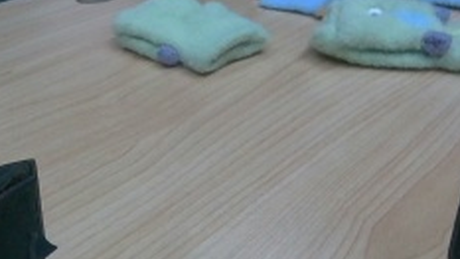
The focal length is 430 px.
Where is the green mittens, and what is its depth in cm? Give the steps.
Pixel: (190, 30)
Opposite edges: (117, 13), (259, 51)
Size in the image = √((259 - 117)² + (51 - 13)²) = 147 px
True size ≈ 11.2 cm
Distance = focal length × true size / size in the image = 430 × 11.2 / 147 = 32.8 cm
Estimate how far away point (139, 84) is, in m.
0.283
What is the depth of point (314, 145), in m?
0.213
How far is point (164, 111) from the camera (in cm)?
25.2
